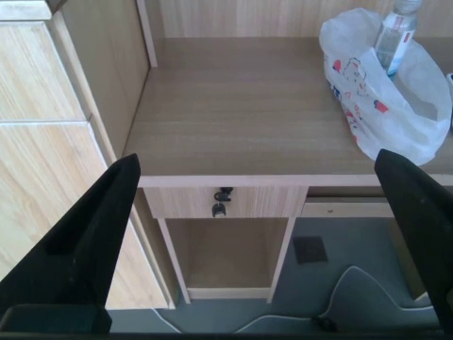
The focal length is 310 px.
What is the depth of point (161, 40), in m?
0.71
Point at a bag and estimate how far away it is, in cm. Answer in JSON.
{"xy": [389, 91], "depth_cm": 44.9}
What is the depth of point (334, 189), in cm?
55.2
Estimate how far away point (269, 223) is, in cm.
91.8
